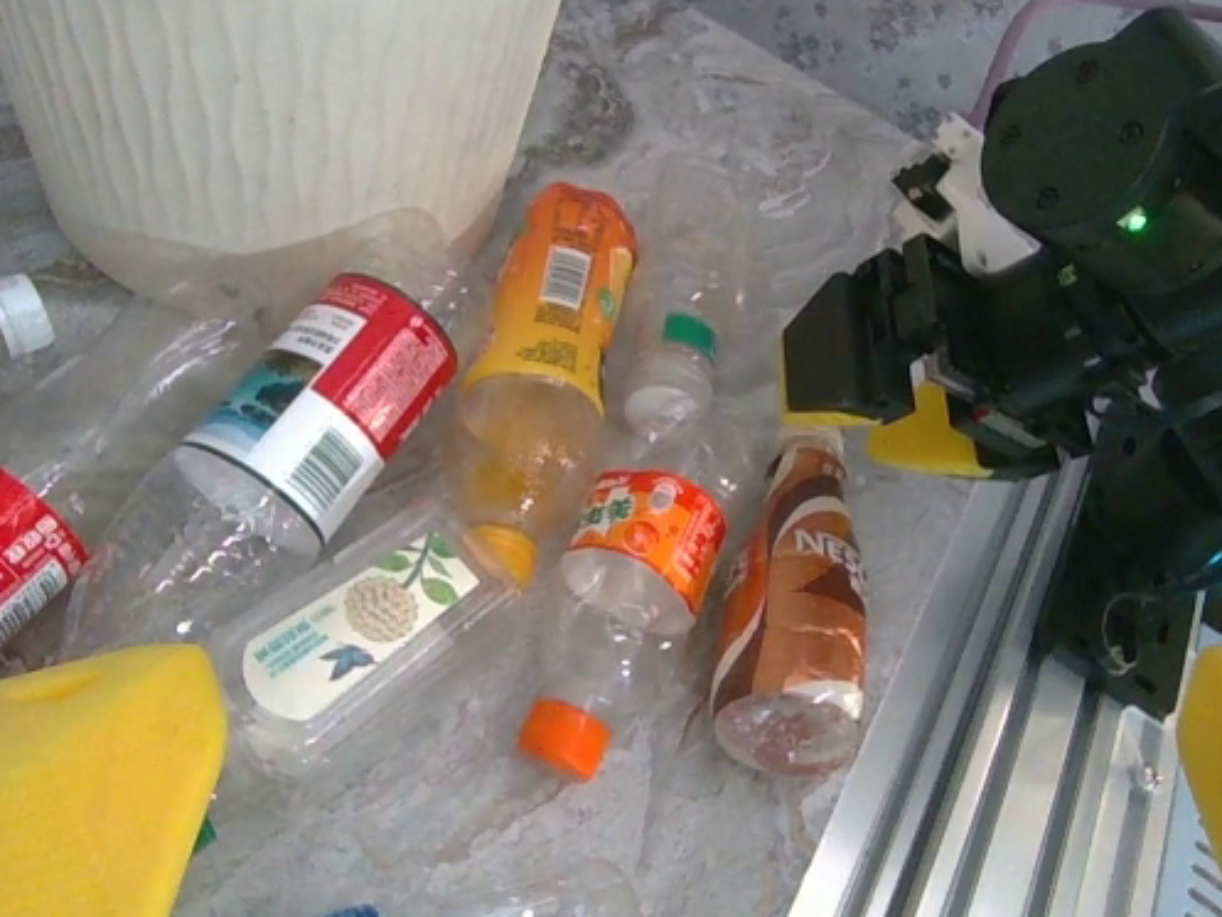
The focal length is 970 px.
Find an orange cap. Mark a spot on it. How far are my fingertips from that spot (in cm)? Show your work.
Where the fingertips would meet: at (699, 701), depth ≈ 9.3 cm
Orange cap: at (561, 736), depth ≈ 33.5 cm
Ahead = object depth − fingertip depth = 33.5 − 9.3 = 24.2 cm
Right of the fingertips ≈ -4.4 cm
Down from the fingertips ≈ 10.4 cm
Straight-line distance = √(ahead² + right² + down²) = √(24.2² + (-4.4)² + 10.4²) = 26.7 cm
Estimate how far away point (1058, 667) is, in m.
0.452
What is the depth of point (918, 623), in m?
0.444
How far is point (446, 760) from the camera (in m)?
0.345
